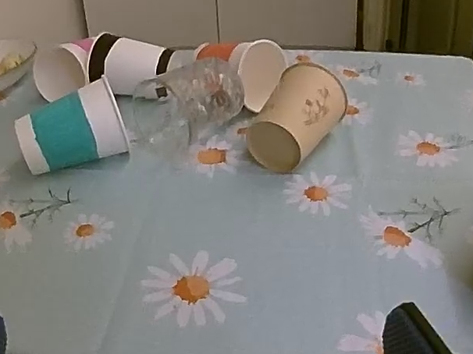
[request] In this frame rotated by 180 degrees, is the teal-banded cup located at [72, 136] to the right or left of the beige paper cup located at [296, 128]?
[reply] right
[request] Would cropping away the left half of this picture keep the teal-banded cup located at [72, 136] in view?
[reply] no
